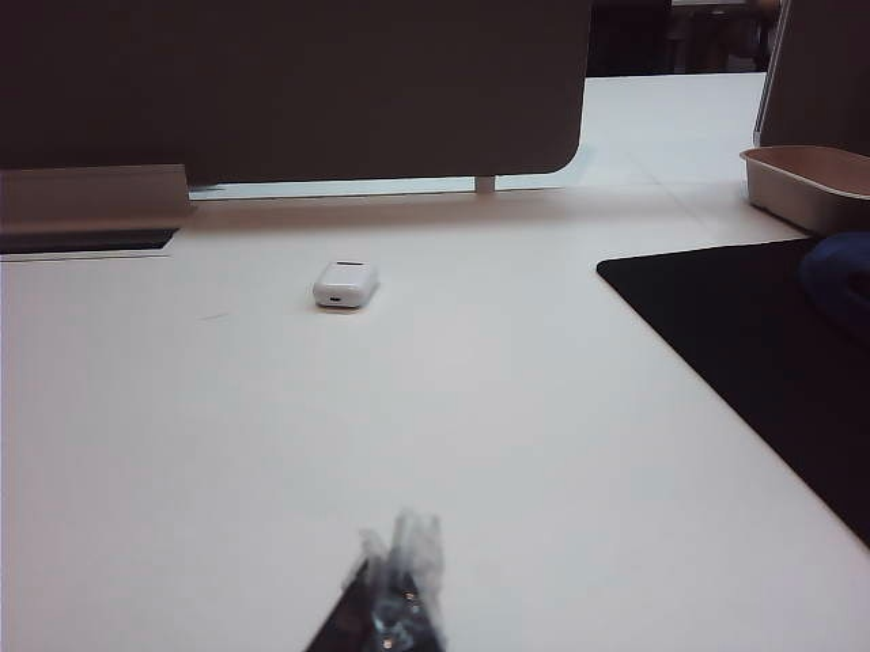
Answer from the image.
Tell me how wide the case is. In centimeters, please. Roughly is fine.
5 cm

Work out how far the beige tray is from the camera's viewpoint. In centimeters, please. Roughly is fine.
55 cm

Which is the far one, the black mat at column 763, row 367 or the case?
The case

